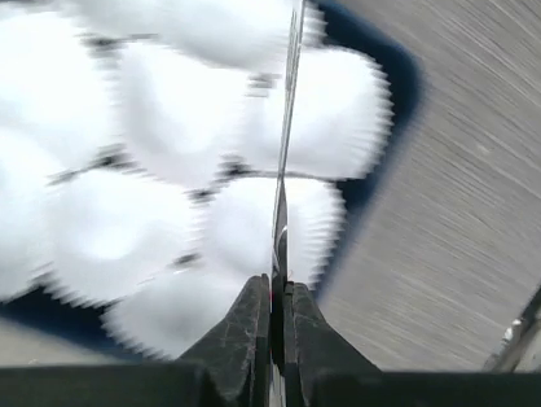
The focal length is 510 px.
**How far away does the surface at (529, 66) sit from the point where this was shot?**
Seen from the camera, the surface at (529, 66) lies at a depth of 29.5 cm.

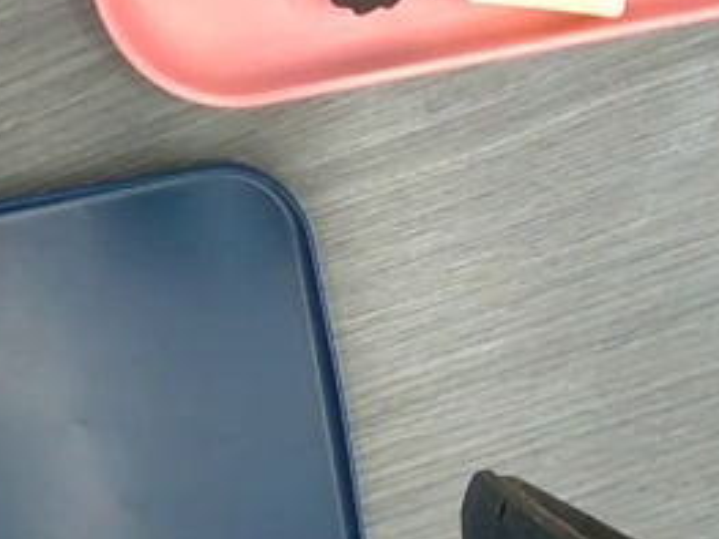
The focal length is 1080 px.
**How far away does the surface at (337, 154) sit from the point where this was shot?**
Seen from the camera, the surface at (337, 154) lies at a depth of 28.0 cm.

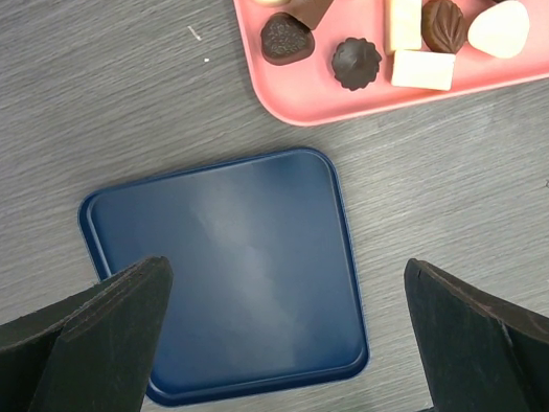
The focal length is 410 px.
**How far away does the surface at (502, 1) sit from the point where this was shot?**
Seen from the camera, the surface at (502, 1) lies at a depth of 23.2 cm.

